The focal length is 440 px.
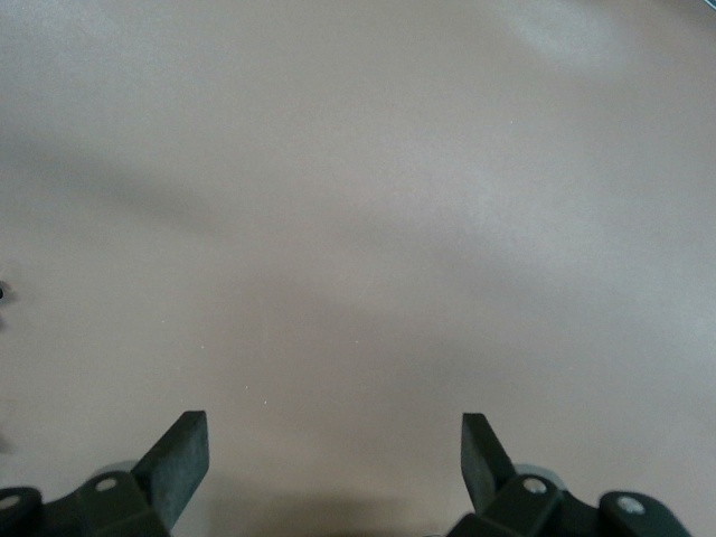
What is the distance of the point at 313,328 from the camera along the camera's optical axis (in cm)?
42.1

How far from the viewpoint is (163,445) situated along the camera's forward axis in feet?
0.42

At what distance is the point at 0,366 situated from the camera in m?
0.37

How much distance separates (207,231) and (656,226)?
458mm

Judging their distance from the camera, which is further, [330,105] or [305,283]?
[305,283]

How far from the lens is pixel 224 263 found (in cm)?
38.5

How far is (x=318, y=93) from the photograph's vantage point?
35.8cm

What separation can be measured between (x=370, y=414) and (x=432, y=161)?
26.8 centimetres

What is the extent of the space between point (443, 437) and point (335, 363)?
0.543 ft

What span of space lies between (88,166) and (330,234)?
202 millimetres

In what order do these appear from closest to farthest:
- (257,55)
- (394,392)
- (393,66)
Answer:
1. (257,55)
2. (393,66)
3. (394,392)

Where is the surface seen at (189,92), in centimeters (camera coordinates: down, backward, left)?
(-14.3, -33.9, 13.5)

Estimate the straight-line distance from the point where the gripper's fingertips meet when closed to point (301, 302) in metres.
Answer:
0.25

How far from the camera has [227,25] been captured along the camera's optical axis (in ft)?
1.08

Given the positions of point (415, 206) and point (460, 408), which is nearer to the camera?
point (415, 206)

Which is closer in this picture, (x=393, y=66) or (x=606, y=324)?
(x=393, y=66)

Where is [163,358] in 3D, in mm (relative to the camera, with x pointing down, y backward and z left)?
(79, -401, 183)

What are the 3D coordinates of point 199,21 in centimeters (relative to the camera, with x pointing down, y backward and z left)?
(-19.1, -32.6, 12.3)

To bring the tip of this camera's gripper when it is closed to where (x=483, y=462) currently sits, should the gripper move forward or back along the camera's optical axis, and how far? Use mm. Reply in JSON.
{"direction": "back", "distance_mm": 44}

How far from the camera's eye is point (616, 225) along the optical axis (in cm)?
45.1

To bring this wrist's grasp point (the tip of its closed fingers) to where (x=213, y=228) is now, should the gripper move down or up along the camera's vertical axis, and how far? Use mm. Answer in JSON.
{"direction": "up", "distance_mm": 101}

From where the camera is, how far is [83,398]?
0.40 m

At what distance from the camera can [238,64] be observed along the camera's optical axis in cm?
34.0

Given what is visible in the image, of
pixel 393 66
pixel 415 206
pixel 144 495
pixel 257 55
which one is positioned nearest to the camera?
pixel 144 495

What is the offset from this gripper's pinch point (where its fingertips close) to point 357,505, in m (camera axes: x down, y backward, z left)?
(0.206, -0.335, -0.006)

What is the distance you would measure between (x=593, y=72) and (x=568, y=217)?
0.14 m

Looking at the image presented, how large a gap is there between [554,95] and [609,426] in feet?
1.33
